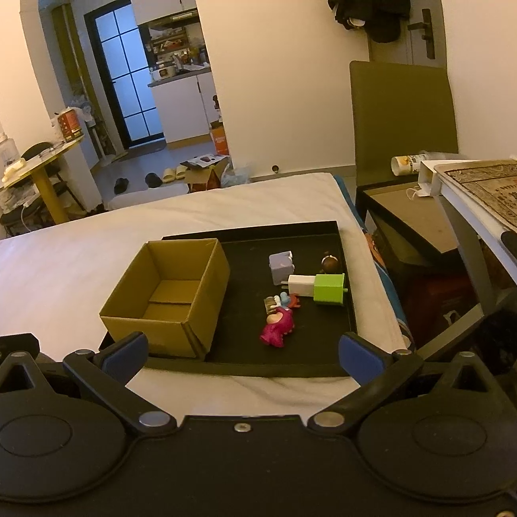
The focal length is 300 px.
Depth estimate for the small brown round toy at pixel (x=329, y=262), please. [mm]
About 495 mm.

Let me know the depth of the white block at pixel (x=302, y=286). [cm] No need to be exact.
About 47 cm.

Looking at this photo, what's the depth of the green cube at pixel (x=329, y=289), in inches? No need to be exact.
About 17 in.

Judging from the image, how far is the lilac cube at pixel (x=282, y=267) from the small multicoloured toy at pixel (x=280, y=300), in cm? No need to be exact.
About 6 cm.

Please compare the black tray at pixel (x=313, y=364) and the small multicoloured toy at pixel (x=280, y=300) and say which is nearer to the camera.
The black tray.

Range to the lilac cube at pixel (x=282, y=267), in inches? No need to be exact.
About 19 in.

